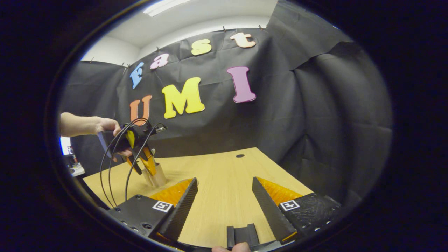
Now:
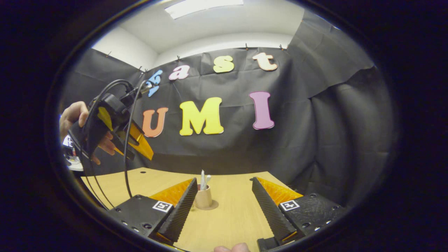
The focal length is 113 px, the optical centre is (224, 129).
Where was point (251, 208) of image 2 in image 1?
[232, 183]
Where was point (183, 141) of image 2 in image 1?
[168, 124]
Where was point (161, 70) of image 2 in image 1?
[142, 62]
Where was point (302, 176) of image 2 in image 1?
[294, 152]
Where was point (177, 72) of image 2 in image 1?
[157, 61]
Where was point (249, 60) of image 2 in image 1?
[227, 40]
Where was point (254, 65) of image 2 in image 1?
[232, 44]
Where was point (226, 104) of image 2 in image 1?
[206, 82]
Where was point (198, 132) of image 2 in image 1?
[181, 112]
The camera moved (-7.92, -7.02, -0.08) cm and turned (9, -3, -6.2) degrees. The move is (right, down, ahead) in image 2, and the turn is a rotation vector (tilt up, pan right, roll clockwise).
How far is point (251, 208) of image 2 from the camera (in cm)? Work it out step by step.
Same point in image 1: (232, 183)
Lens distortion: too large to triangulate
Estimated depth ≈ 31.0 cm
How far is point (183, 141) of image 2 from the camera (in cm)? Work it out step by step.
Same point in image 1: (168, 124)
Lens distortion: too large to triangulate
Estimated depth ≈ 83.4 cm
